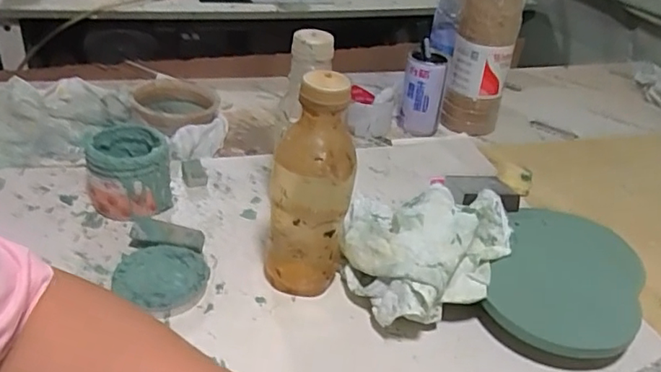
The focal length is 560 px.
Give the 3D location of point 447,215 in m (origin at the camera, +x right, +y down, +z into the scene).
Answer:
(0.107, 0.027, 0.519)

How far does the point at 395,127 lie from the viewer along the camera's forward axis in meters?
0.92

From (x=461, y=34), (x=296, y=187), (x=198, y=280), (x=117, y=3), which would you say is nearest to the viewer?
(x=296, y=187)

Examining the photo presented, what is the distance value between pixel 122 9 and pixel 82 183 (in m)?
0.84

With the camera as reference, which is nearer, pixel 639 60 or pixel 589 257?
pixel 589 257

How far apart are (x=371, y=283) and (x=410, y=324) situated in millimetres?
53

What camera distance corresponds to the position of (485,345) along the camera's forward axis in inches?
19.62

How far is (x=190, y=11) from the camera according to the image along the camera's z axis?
138.1cm

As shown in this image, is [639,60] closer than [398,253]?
No

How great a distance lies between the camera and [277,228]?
49.8 cm

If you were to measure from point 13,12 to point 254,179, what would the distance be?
0.84 meters

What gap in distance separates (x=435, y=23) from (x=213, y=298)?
699mm

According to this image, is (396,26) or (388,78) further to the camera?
(396,26)

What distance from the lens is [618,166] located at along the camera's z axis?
2.741ft

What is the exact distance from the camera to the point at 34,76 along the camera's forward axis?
3.069 ft

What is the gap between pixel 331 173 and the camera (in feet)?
1.51

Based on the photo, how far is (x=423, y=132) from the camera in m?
0.89

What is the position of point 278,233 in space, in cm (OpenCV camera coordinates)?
(-4.6, 4.2, 49.9)

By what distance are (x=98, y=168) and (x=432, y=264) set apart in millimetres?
346

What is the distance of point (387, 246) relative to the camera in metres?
0.50

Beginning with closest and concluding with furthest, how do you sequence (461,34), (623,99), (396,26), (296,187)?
1. (296,187)
2. (461,34)
3. (623,99)
4. (396,26)

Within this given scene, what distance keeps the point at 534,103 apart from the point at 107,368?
0.96m

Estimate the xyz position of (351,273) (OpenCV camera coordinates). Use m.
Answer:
(0.019, 0.083, 0.533)
